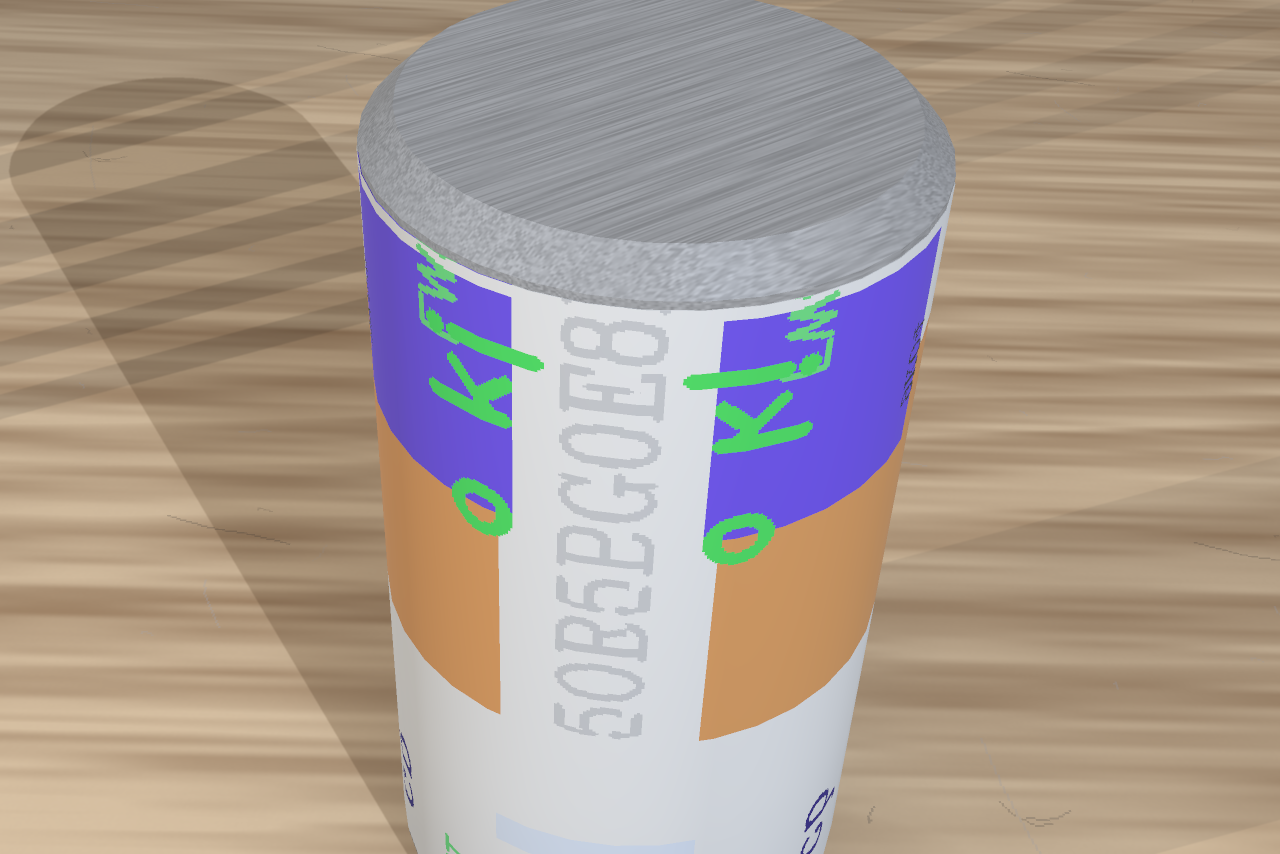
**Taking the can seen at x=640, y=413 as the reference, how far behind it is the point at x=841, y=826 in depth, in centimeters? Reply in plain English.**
Compared with the can seen at x=640, y=413, the point at x=841, y=826 is farther from the lens by 9.0 centimeters.

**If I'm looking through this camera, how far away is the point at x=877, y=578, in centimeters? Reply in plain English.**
The z-distance from the camera to the point at x=877, y=578 is 21.0 centimeters.

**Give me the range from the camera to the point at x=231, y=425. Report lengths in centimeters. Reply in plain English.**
The picture puts the point at x=231, y=425 at a depth of 32.2 centimeters.

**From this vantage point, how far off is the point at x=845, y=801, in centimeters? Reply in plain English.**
From the look of it, the point at x=845, y=801 is 25.7 centimeters from the camera.

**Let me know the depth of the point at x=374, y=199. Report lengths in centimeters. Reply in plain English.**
The range from the camera to the point at x=374, y=199 is 16.9 centimeters.

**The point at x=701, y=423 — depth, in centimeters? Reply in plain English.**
Measured from the camera, the point at x=701, y=423 is 16.5 centimeters away.

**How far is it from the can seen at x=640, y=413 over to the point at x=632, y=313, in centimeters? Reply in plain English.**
The can seen at x=640, y=413 and the point at x=632, y=313 sit about 1.2 centimeters from each other.

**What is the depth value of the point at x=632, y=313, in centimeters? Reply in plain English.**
From the look of it, the point at x=632, y=313 is 15.6 centimeters from the camera.

